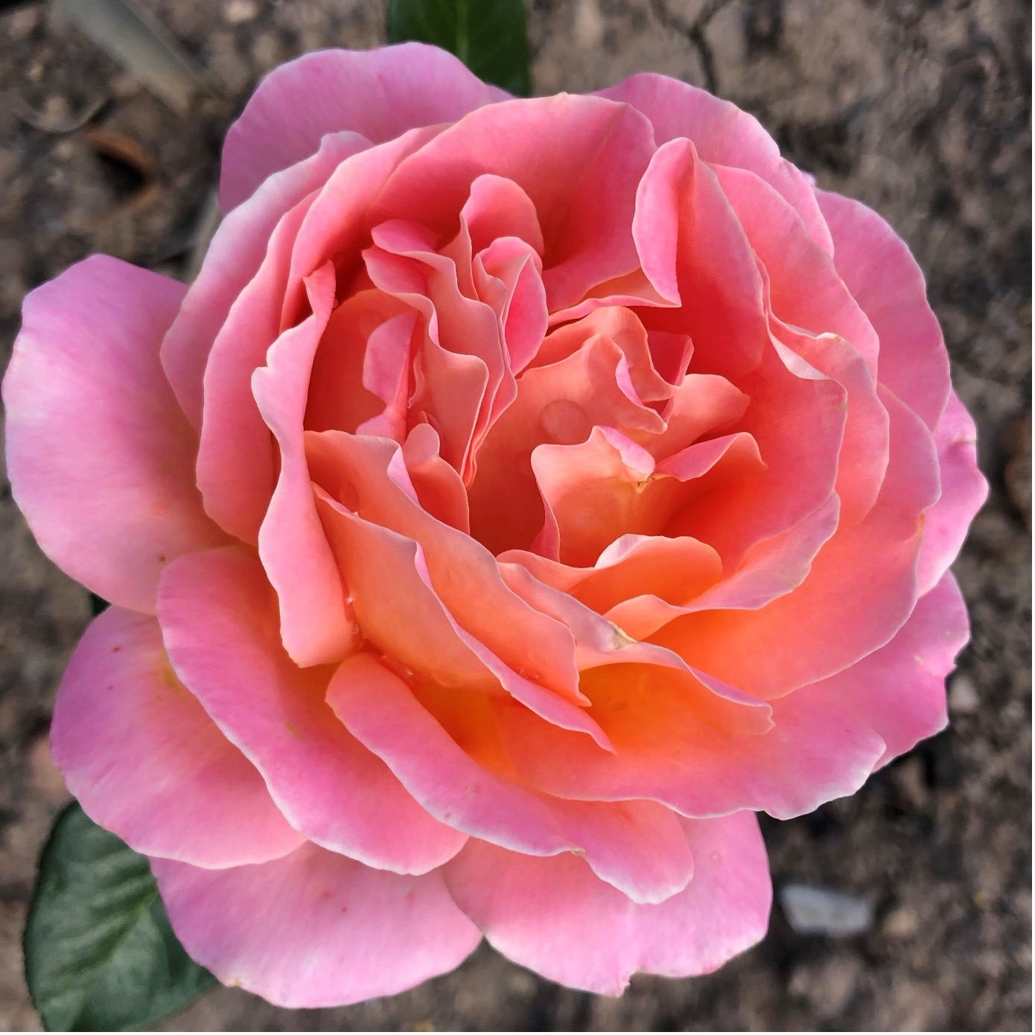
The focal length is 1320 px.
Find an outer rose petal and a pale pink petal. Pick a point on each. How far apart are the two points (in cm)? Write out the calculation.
Outer rose petal: at (289, 719), depth ≈ 14.2 cm
Pale pink petal: at (295, 503), depth ≈ 13.3 cm
Offset across the image ≈ 2.3 cm
Depth offset = 14.2 - 13.3 = 0.9 cm
Distance = sqrt(offset across the image^2 + depth offset^2) = sqrt(2.3^2 + 0.9^2) = 2.5 cm
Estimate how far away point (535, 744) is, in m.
0.148
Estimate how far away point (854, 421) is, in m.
0.147
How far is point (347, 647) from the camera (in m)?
0.152
